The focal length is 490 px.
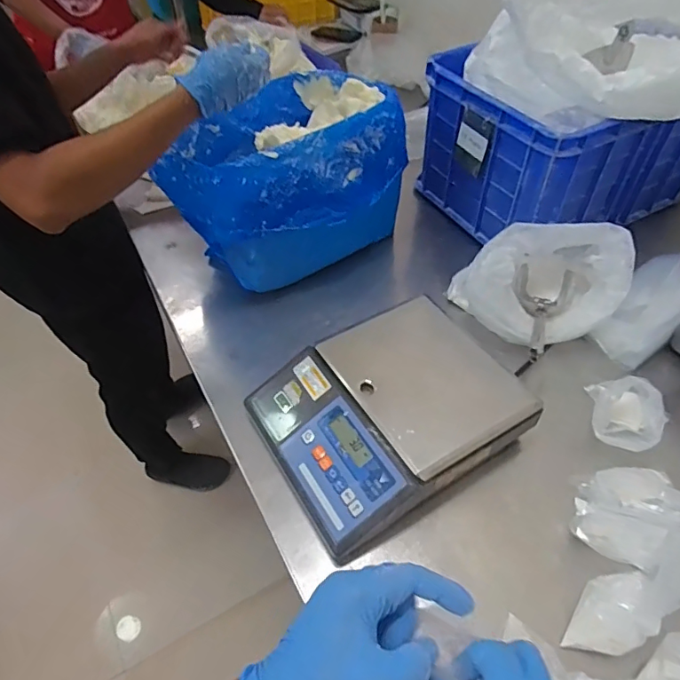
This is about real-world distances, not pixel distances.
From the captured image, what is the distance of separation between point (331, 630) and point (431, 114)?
0.910m

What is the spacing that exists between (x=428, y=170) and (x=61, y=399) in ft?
5.012

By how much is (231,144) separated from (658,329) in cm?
78.3

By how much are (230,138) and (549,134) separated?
20.93 inches

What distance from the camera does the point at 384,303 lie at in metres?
0.899

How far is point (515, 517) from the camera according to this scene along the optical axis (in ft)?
2.069

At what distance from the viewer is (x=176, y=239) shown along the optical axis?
3.245 feet

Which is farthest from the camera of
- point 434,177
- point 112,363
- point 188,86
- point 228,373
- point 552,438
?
point 112,363

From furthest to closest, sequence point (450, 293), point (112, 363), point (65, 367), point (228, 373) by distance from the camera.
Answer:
point (65, 367)
point (112, 363)
point (450, 293)
point (228, 373)

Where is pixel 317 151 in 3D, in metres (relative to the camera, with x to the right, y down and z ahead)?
(-0.033, -0.278, 0.728)

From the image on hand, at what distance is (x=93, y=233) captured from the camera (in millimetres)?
1001

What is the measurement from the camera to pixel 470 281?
2.449ft

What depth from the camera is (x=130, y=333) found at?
121.3 centimetres

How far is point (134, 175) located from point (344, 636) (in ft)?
1.937

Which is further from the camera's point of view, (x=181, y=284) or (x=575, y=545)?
(x=181, y=284)

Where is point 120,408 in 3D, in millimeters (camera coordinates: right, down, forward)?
(-575, 180, 1294)

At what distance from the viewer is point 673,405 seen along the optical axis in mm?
770

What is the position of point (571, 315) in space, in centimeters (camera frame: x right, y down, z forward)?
(36.8, -3.9, 78.8)

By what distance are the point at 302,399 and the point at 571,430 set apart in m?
0.384

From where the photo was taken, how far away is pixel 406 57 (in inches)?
55.40

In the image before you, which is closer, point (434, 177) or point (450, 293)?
point (450, 293)

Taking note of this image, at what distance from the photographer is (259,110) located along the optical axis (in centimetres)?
89.5

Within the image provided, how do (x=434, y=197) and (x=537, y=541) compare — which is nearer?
(x=537, y=541)
